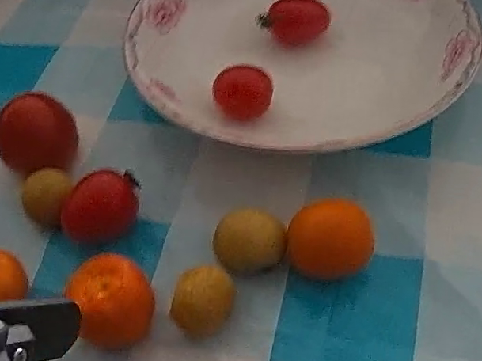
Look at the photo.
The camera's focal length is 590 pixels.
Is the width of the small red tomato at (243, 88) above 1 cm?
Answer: Yes
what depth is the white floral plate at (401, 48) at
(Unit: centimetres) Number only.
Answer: 30.6
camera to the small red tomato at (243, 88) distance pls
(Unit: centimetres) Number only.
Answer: 26.5
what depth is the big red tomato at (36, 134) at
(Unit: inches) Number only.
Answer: 9.8
